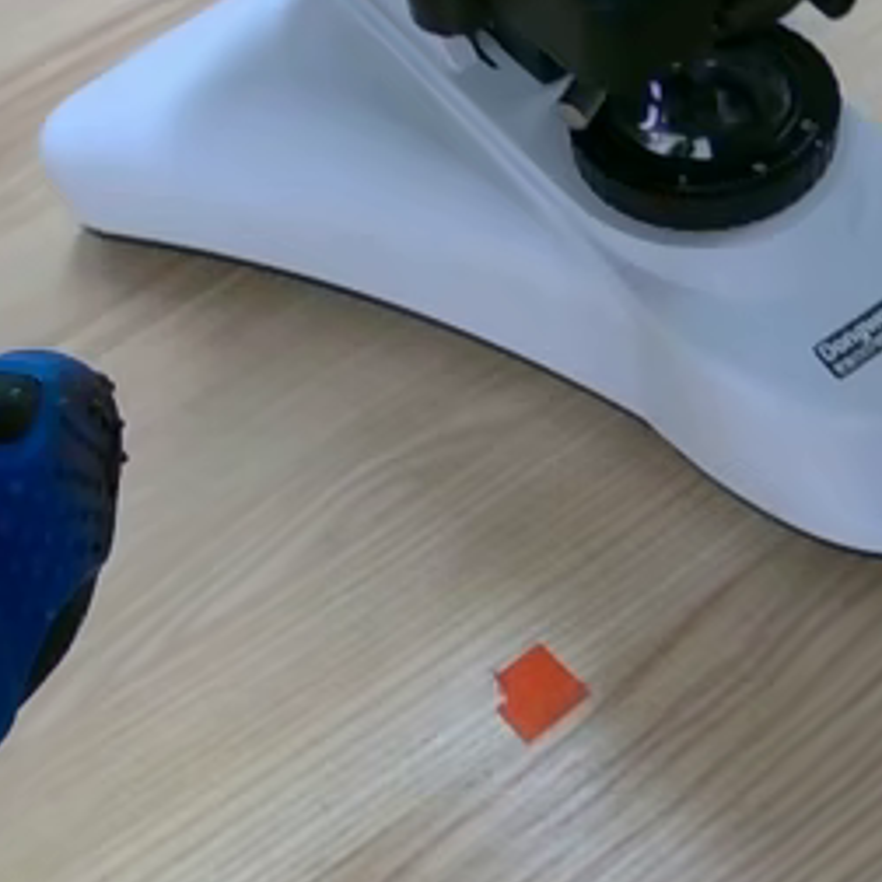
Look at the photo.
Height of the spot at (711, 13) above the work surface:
17.3 cm.
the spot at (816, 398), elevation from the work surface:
5.3 cm.
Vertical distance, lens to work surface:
31.1 cm.
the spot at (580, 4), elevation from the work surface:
18.0 cm.
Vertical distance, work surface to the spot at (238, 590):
0.0 cm.
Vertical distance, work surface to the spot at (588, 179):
7.7 cm.
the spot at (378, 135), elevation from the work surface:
6.2 cm.
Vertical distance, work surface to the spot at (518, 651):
0.0 cm.
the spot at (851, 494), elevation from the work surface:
3.2 cm.
